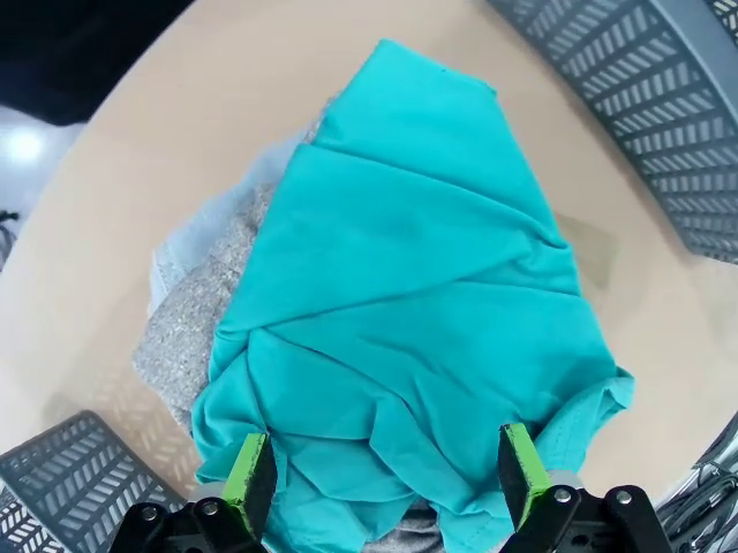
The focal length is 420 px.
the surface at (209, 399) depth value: 15.0 cm
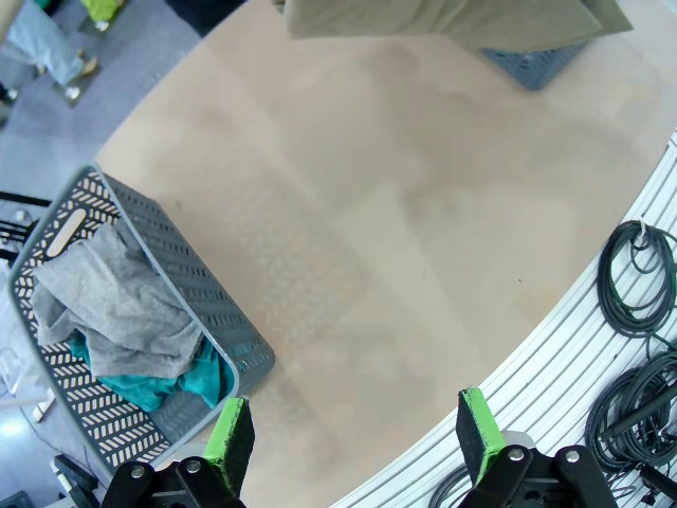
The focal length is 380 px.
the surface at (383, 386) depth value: 40.0 cm
